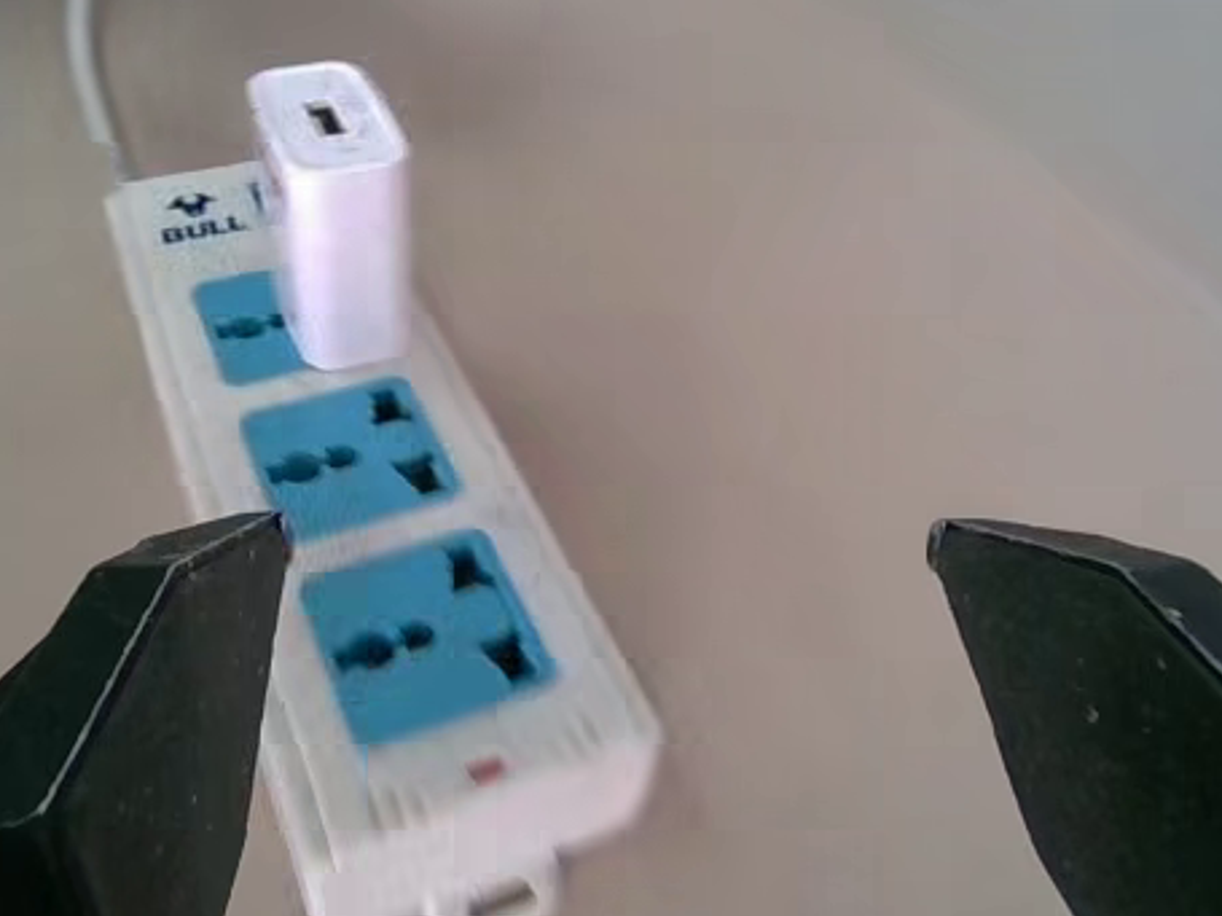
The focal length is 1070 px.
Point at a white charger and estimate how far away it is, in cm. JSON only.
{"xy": [334, 146], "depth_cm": 19.3}
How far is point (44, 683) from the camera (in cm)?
6.6
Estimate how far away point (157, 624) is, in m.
0.07
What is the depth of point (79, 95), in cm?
34.5
